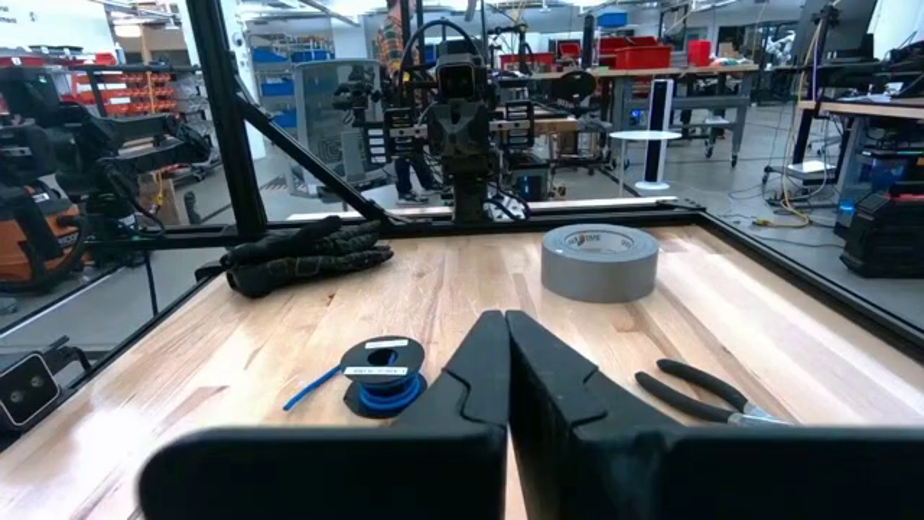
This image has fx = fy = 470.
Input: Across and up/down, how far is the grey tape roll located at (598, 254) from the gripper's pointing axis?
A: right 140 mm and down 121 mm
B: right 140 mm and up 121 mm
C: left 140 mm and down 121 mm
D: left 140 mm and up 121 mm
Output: A
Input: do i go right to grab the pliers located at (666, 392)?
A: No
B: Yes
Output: B
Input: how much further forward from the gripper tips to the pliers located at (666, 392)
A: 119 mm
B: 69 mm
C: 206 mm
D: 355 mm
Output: C
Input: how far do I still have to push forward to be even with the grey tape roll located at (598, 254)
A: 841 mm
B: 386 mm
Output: B
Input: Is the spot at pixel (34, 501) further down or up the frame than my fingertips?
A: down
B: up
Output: A
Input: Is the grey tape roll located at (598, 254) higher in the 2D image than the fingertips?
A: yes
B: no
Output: A
